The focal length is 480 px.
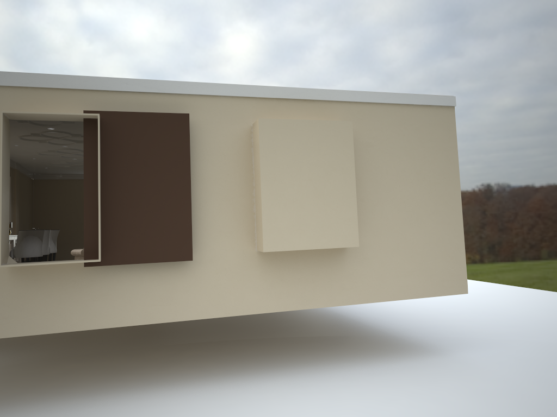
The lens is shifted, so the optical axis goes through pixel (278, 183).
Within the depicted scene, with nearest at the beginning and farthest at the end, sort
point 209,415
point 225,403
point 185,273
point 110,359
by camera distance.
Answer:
point 209,415, point 225,403, point 185,273, point 110,359

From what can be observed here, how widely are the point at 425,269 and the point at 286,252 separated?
1724 millimetres

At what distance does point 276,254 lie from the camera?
5.12 m

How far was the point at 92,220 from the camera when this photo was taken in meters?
4.49

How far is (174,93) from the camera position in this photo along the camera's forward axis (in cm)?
495

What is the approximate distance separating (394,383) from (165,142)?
131 inches

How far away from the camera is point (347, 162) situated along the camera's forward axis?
5.16 m

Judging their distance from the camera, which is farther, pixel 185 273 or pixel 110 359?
pixel 110 359

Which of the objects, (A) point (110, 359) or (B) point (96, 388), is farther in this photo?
(A) point (110, 359)

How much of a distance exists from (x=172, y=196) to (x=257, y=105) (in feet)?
4.45

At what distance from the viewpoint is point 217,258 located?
4.93m

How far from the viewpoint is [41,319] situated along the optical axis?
4406 millimetres

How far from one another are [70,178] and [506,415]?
11.3 m

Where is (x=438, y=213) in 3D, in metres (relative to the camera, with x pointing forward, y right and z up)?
(5.76, 1.91, -0.36)

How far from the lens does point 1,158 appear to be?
4198 millimetres

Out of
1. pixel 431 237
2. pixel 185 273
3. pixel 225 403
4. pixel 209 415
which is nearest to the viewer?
pixel 209 415

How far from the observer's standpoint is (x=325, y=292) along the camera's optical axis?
5.23 m

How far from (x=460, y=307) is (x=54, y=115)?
7551 millimetres

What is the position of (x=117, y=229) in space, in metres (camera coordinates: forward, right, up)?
(4.55, -1.52, -0.44)

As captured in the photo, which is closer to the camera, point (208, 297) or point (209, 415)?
point (209, 415)

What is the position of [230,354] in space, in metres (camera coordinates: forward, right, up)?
(6.18, -0.62, -2.20)

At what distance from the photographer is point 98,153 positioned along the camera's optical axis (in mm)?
4434

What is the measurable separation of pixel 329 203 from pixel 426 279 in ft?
5.25
